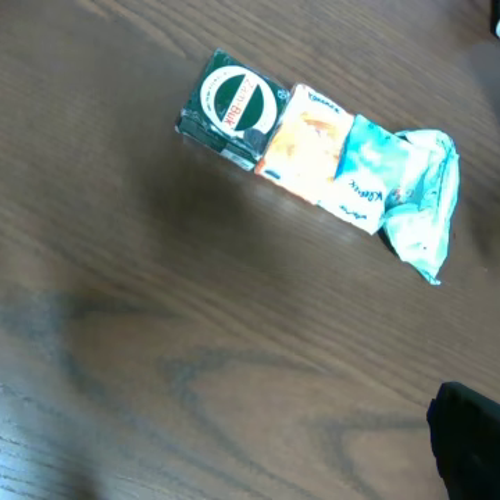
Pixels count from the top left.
Input: gripper aperture needed for the green pack at pixel (228, 118)? Answer in inches. Leave out the unit.
Output: 2.4
